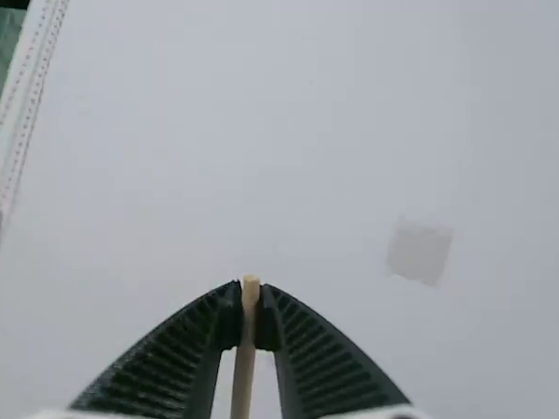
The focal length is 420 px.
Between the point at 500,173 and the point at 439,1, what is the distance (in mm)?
189

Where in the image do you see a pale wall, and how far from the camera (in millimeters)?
[347,122], 450 millimeters

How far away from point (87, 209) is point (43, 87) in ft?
0.52

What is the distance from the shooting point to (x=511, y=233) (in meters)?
0.41

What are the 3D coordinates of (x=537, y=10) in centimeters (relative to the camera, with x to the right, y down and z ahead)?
(25.4, -19.7, 42.1)

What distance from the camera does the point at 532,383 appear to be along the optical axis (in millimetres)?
402

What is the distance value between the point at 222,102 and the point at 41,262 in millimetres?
299

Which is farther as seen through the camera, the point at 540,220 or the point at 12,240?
the point at 12,240

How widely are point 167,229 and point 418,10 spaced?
36.2 centimetres

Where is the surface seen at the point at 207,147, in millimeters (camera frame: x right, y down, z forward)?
(-81, -70, 472)

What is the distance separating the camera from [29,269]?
0.52 meters

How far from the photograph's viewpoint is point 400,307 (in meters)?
0.43

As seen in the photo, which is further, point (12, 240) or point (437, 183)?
point (12, 240)

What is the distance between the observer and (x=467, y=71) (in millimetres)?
431

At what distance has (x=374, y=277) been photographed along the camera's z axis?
1.438 feet

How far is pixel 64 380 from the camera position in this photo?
20.33 inches

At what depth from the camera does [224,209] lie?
0.47 meters

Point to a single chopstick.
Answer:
(245, 374)
